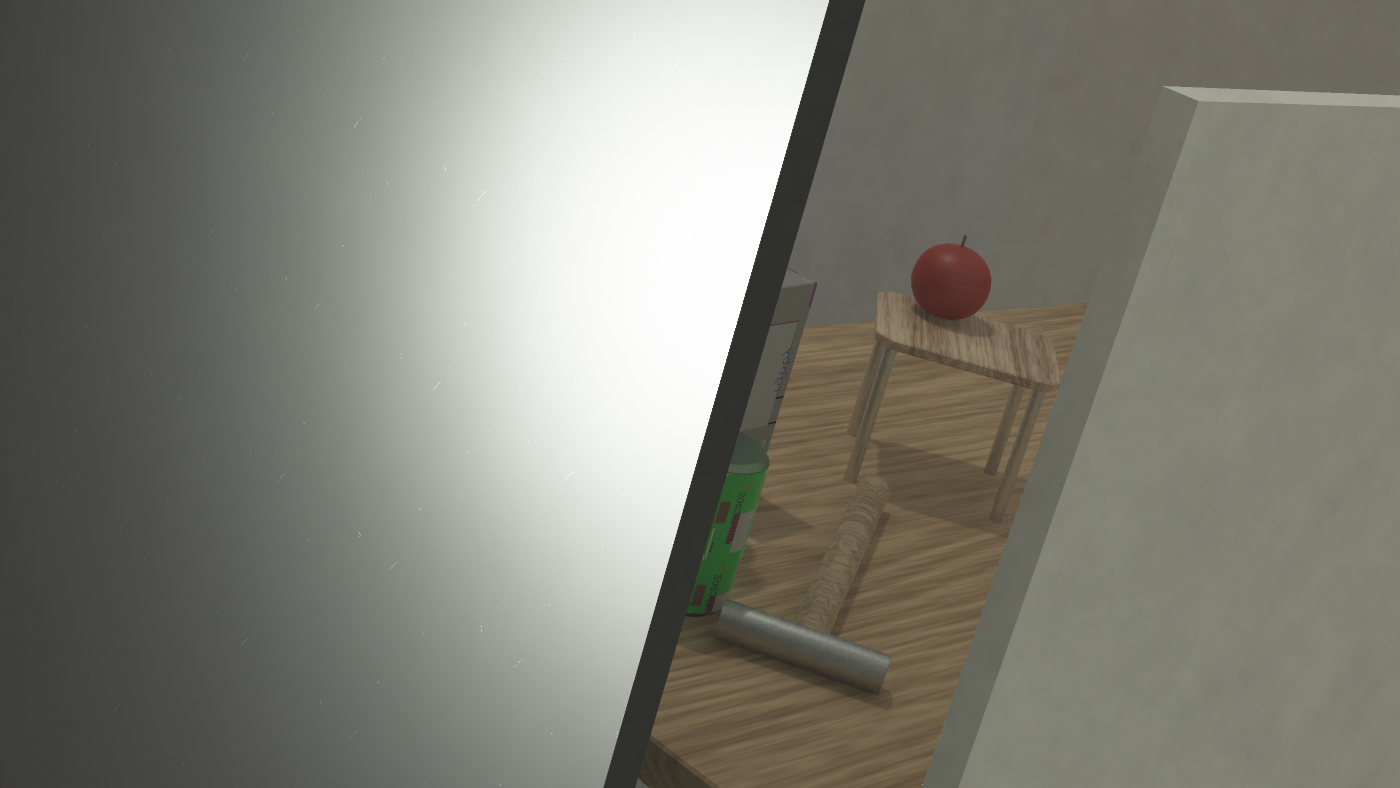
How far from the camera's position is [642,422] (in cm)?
88.6

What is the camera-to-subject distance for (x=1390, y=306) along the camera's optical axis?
1.249 meters

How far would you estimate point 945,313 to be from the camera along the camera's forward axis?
1769mm

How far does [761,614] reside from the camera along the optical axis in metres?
1.427

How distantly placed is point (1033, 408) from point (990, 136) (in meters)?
1.104

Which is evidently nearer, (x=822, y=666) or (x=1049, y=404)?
(x=822, y=666)

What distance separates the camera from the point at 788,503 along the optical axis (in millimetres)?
1679

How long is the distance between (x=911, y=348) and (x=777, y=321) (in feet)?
0.481

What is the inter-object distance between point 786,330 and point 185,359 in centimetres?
60.6

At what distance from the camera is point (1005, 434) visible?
6.024ft

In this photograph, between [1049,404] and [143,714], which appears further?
[1049,404]

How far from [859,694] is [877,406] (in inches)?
14.18

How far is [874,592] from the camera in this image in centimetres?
157.1

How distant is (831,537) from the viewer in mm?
1641

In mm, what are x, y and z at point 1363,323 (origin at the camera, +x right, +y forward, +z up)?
(363, 1234, 39)

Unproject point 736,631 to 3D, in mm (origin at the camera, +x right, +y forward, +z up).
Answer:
(23, 1423, -150)

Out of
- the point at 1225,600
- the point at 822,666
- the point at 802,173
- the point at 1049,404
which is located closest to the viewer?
the point at 802,173
